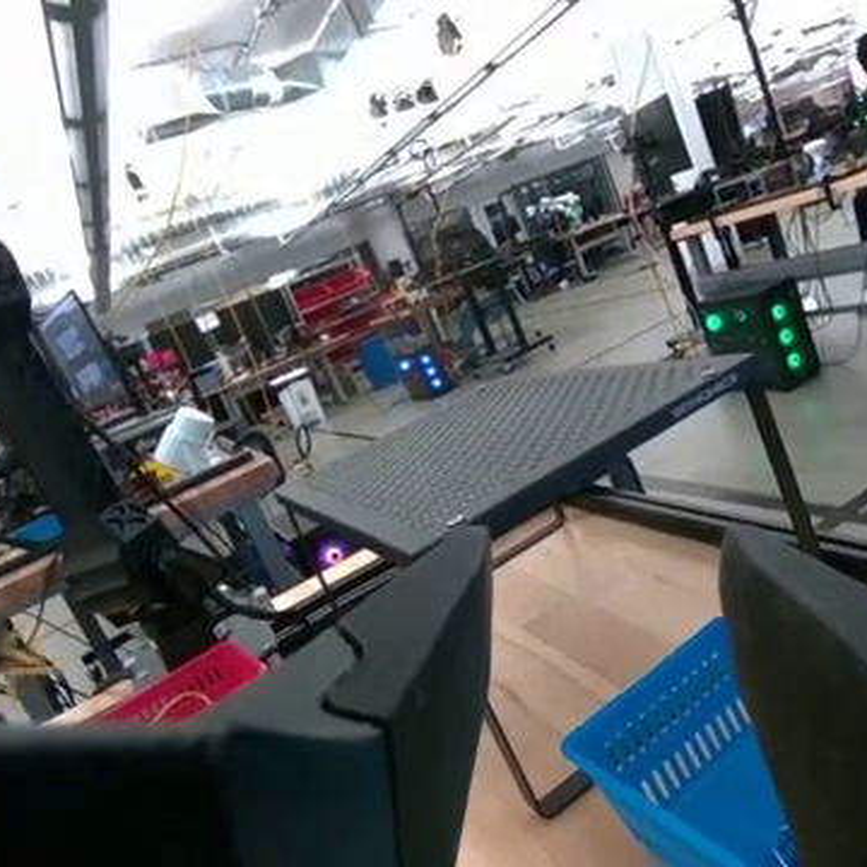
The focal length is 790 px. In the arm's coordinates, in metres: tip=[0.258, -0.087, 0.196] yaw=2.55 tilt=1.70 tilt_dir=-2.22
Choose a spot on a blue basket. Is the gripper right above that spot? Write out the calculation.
Blue basket: pixel (668, 750)
Spot straight below the gripper: below the image
Gap right in the image ~ -0.024 m
Gap up in the image ~ 0.214 m
Image right, in the arm's axes = (cos(yaw), sin(yaw)) = (cos(2.55), sin(2.55)) = (-0.830, 0.558)
Image up, in the arm's axes = (-sin(yaw), cos(yaw)) = (-0.558, -0.830)
Move = gap right * image right + gap up * image up = -0.024 * (-0.830, 0.558) + 0.214 * (-0.558, -0.830) = (-0.099, -0.191) m
Goal = tip + move = (0.258, -0.087) + (-0.099, -0.191) = (0.159, -0.278) m
Length of the move = sqrt((-0.099)**2 + (-0.191)**2) = 0.215 m
Lined up (within 0.02 m)? 0.215 >= 0.02, so no
